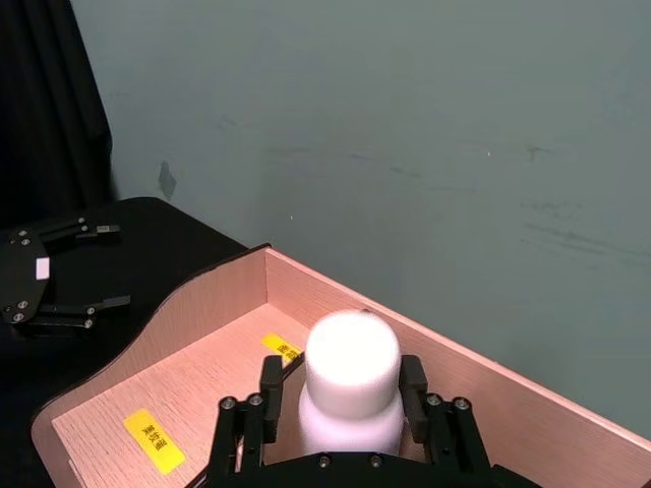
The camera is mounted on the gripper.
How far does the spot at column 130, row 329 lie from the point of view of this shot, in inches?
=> 17.4 in.
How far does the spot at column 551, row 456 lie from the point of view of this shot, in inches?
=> 8.2 in.
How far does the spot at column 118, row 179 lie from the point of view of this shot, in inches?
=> 36.0 in.
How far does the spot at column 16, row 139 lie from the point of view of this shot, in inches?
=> 31.8 in.
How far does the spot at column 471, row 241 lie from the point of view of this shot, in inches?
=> 14.3 in.
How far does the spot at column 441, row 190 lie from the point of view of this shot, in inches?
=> 14.5 in.
